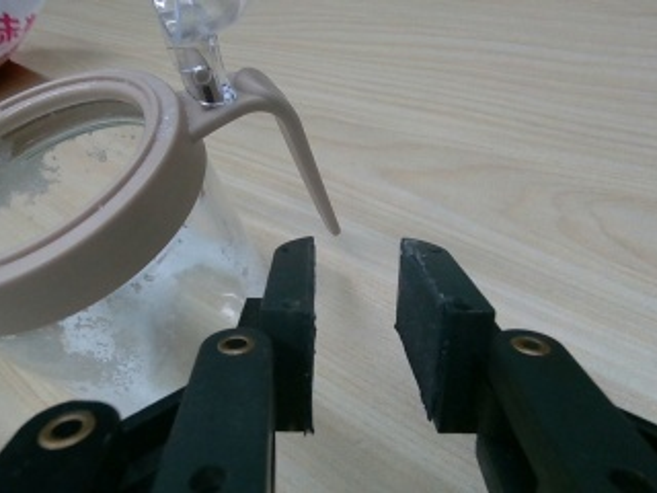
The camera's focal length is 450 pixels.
The spot at pixel 210,436 appears at a camera distance of 0.052 m.
Measured from the camera, the farther of the spot at pixel 584,247 and the spot at pixel 428,165 is the spot at pixel 428,165.
The spot at pixel 339,38 and the spot at pixel 356,469 differ in depth, and the closer of them is the spot at pixel 356,469.
The spot at pixel 356,469 and the spot at pixel 167,177 sit about 0.101 m from each other.
